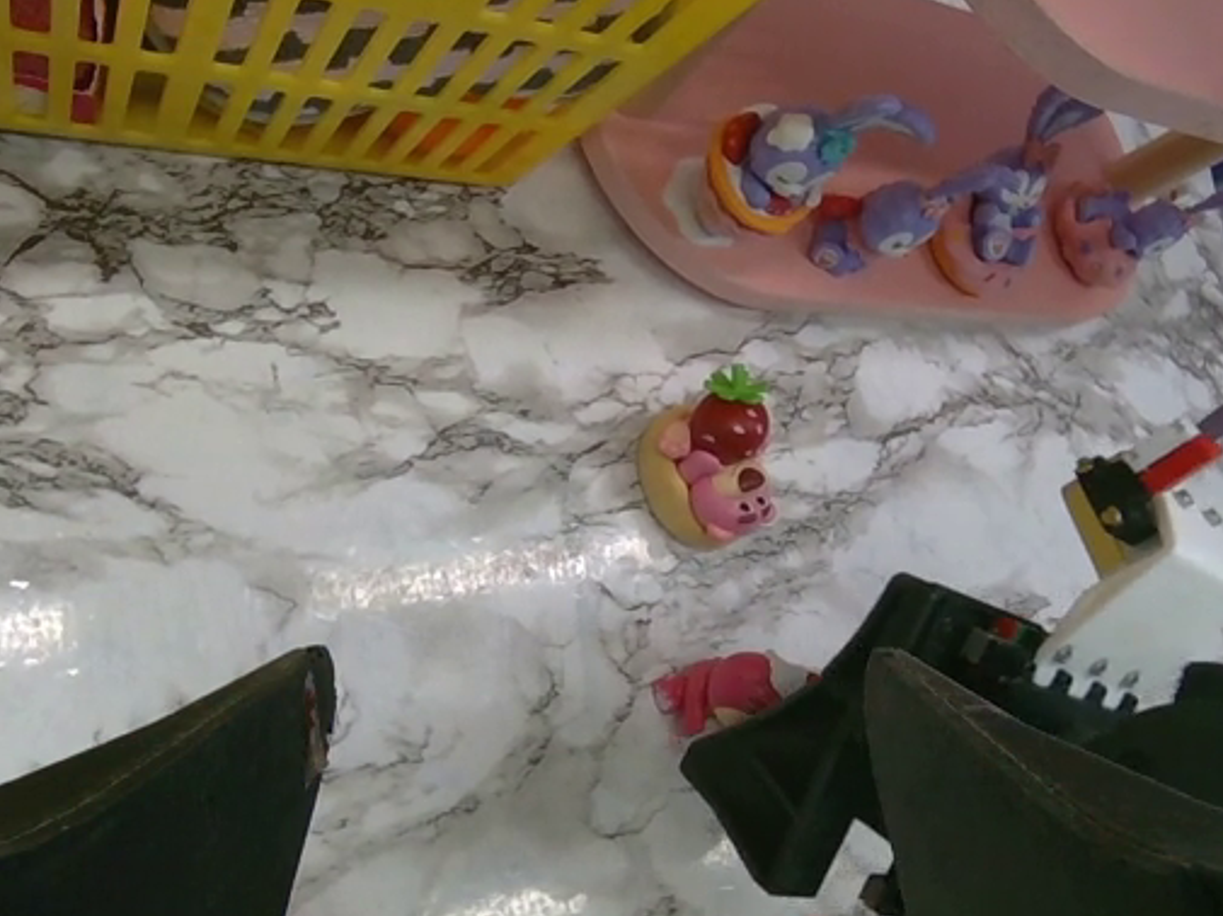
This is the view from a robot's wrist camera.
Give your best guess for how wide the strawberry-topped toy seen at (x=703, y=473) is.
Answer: 0.050 m.
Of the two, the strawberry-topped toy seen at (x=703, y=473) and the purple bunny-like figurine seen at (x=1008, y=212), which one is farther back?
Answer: The purple bunny-like figurine.
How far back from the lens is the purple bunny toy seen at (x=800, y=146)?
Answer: 0.336 m.
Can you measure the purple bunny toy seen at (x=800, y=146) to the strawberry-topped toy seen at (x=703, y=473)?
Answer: 0.126 m.
